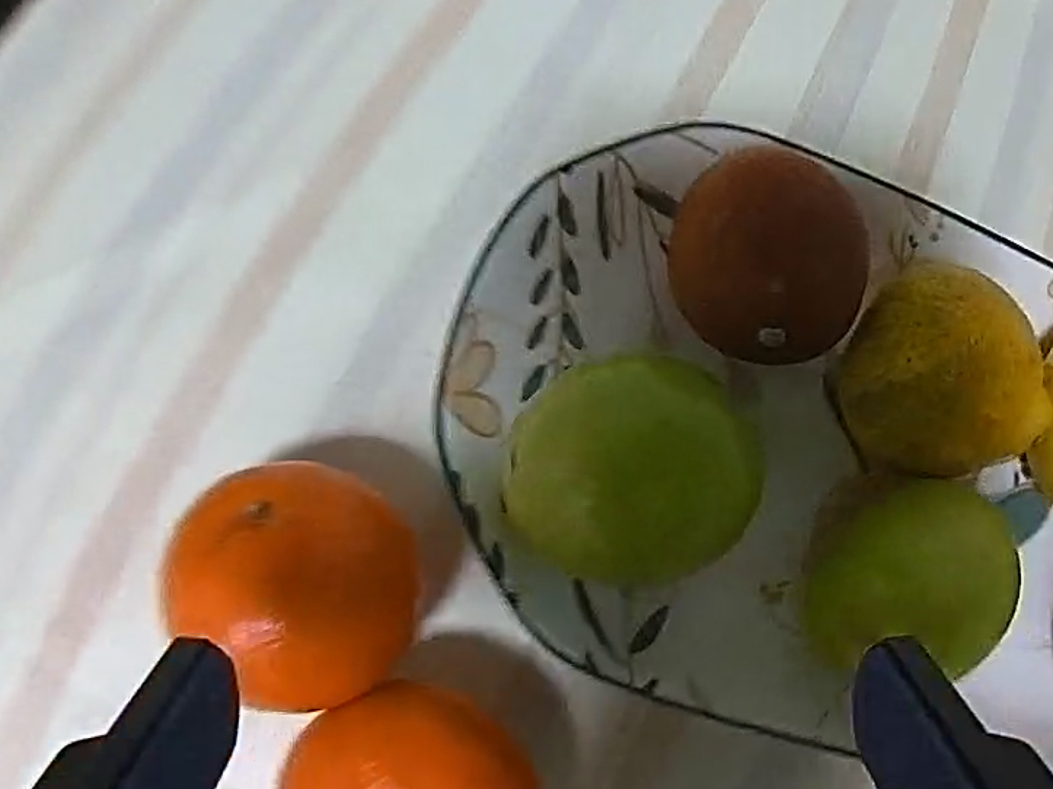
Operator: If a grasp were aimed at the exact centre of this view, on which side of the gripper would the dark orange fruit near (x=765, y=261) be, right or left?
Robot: right
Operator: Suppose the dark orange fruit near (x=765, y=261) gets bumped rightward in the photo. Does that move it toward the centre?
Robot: no
